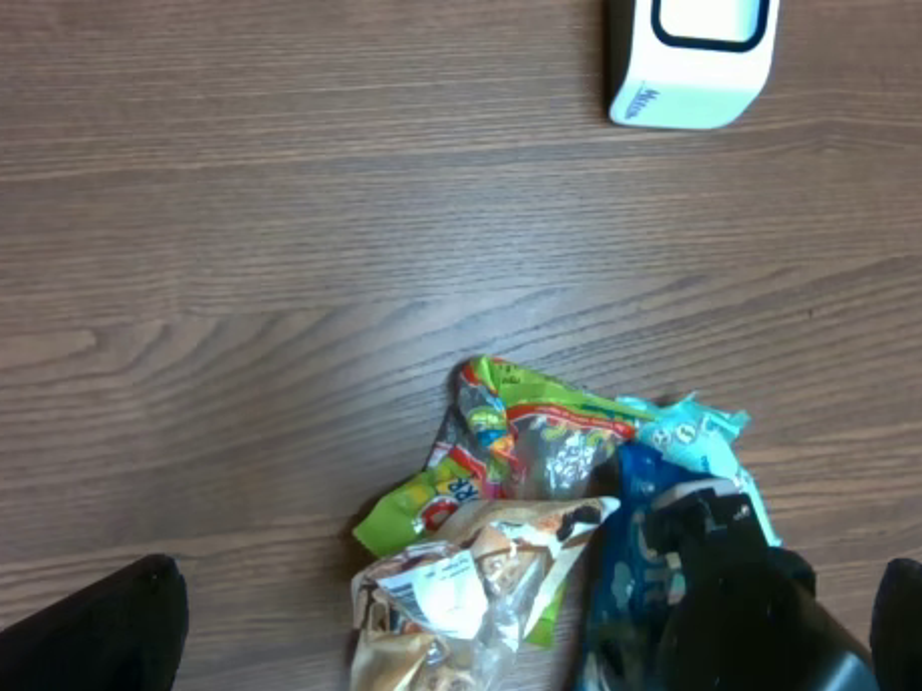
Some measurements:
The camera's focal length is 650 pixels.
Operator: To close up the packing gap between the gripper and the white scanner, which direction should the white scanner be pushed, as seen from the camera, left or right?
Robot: left
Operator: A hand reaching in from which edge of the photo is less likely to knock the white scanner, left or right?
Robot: left
